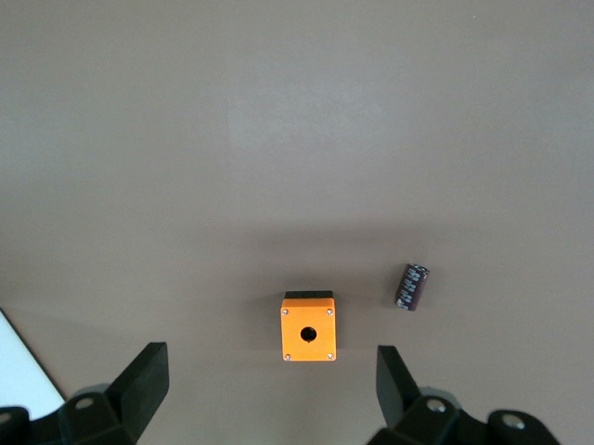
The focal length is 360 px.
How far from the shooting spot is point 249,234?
52.3cm

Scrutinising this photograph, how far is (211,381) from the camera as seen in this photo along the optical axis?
1.865ft

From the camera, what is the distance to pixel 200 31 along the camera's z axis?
478mm

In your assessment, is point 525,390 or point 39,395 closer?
point 525,390

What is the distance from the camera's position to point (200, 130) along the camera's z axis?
1.644ft

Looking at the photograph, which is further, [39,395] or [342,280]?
[39,395]

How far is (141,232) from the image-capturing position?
20.94 inches

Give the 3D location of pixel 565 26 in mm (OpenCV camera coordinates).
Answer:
(338, -251, 453)

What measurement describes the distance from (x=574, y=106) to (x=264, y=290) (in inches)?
19.37

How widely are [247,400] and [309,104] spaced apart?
46.2cm

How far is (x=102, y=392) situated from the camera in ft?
0.382

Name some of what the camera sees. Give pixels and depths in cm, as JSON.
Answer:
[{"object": "small black component", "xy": [411, 286], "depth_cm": 49.9}]

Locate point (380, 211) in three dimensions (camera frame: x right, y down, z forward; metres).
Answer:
(0.115, -0.017, 0.506)

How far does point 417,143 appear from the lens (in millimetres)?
487

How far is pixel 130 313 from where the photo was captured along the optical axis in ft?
1.824

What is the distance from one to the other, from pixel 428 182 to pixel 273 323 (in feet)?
1.002

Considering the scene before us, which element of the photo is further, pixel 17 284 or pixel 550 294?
pixel 17 284

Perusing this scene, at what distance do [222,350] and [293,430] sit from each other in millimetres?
176
